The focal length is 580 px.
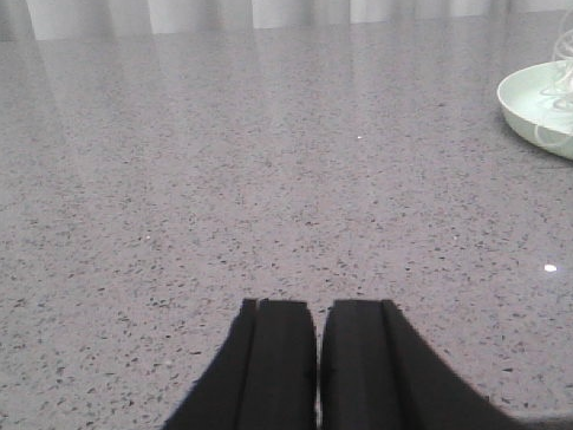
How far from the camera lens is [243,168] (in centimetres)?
36.8

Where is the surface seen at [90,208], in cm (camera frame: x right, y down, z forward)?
(-11.1, -0.4, 33.7)

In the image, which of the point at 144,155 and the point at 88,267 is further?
the point at 144,155

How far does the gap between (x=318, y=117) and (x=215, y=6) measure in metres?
0.411

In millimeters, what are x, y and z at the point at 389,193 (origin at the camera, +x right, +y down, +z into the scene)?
(58, -12, 323)

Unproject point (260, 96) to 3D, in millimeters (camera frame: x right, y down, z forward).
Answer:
(-22, -102, 500)

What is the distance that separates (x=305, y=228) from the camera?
0.970ft

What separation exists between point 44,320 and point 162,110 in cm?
26.9

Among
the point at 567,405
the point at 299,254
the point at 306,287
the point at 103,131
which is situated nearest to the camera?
the point at 567,405

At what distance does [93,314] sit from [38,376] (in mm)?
35

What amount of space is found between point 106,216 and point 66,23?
557 millimetres

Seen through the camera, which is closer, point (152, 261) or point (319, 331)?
point (319, 331)

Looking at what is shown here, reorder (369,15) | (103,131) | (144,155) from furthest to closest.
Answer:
(369,15) → (103,131) → (144,155)

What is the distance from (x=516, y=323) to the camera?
22.0 centimetres

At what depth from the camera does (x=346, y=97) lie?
47.9 cm

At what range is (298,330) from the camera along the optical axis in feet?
0.337

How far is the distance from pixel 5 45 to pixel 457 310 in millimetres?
738

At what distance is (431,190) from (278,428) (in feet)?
0.849

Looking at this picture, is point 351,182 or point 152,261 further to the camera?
point 351,182

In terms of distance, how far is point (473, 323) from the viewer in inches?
8.74

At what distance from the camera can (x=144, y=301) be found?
0.254 metres

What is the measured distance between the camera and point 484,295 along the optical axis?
0.236 m

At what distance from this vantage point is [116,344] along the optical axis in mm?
231
